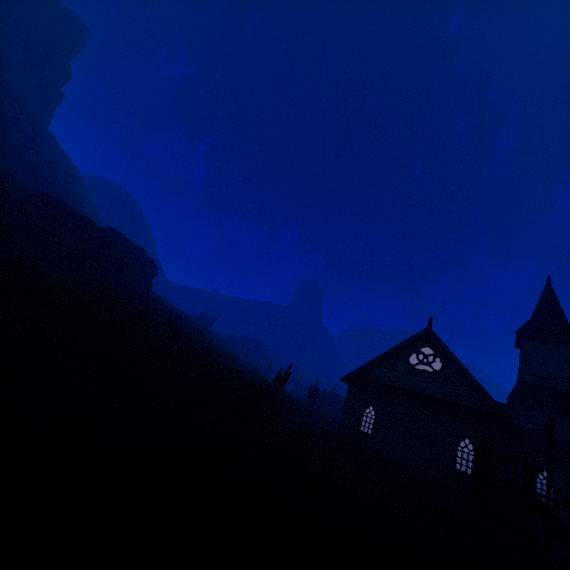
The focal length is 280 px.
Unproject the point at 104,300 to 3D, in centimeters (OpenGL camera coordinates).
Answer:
(-1287, -111, -2034)

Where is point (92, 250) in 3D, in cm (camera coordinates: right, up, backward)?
(-1970, 350, -2912)

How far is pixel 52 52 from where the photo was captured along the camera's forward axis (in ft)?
177

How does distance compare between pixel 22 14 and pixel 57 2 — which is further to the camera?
pixel 57 2

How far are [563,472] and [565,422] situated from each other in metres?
3.14

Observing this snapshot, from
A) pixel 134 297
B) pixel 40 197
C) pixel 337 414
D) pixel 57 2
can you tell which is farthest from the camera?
pixel 57 2

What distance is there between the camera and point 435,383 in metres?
19.5

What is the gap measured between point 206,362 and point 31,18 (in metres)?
76.5

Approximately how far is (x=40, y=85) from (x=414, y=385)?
254ft

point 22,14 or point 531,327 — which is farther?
point 22,14

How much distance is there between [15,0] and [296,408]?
8214 centimetres

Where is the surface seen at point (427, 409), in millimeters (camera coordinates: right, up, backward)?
(9538, -8290, -19016)

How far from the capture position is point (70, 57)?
58469 millimetres

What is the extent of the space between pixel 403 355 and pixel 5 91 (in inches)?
2570

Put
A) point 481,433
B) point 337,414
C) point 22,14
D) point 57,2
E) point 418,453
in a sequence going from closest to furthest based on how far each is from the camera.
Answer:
1. point 481,433
2. point 418,453
3. point 337,414
4. point 22,14
5. point 57,2

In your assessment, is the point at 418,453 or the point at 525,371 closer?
the point at 418,453

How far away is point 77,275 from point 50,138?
1784 inches

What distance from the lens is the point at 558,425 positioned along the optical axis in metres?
19.7

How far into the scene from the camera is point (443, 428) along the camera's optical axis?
18.0 metres

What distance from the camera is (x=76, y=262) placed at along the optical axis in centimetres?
2464

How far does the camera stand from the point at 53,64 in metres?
54.2

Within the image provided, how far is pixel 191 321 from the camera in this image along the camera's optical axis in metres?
55.4

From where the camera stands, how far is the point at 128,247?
40281 mm
